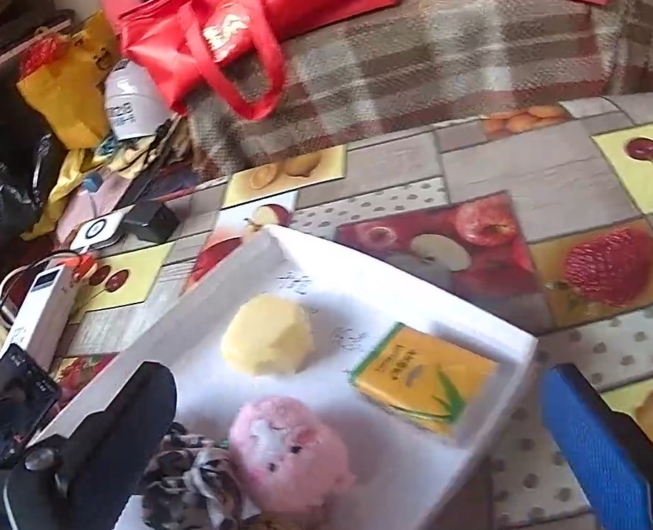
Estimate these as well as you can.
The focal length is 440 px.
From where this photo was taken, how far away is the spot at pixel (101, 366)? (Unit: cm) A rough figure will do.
39 cm

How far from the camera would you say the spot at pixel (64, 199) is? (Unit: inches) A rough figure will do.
34 in

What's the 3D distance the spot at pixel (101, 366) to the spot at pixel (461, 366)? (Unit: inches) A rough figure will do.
13 in

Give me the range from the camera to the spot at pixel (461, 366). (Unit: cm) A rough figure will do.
23 cm

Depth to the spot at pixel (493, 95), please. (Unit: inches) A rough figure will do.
20 in

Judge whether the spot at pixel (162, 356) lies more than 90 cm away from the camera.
No

